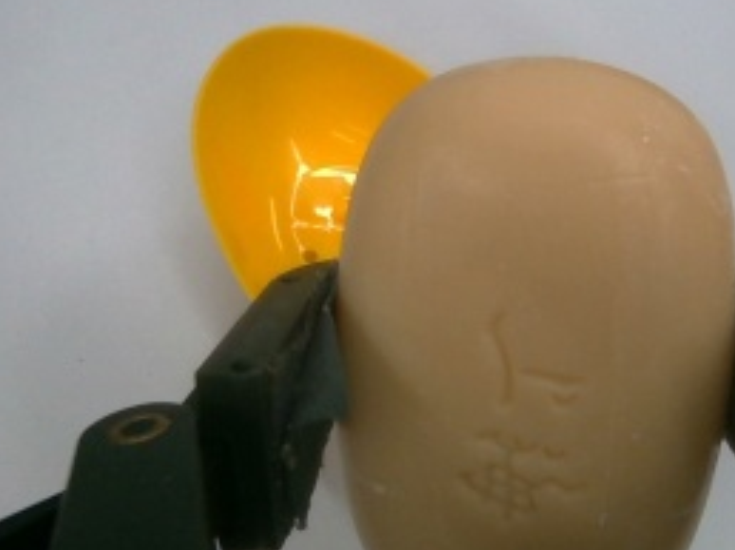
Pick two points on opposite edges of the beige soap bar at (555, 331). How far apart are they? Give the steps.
True span: about 5.3 cm
Edge pixels: (340, 331), (733, 331)
Span in pixels = 733 - 340 = 393 px
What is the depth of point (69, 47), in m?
0.22
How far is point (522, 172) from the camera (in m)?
0.07
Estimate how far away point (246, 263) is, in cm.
15.7
